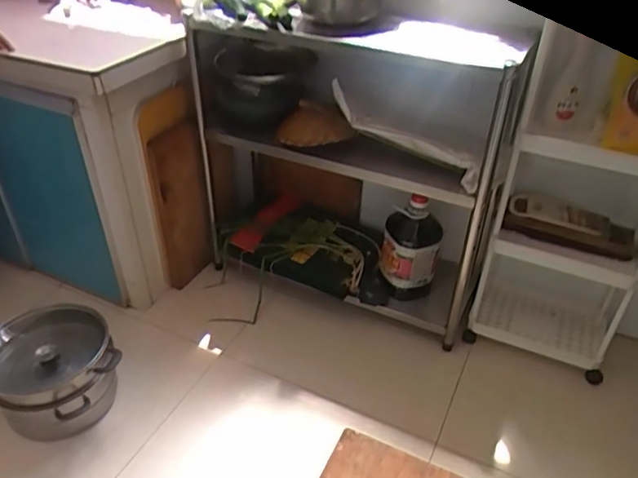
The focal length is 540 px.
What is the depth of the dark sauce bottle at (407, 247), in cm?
143.7
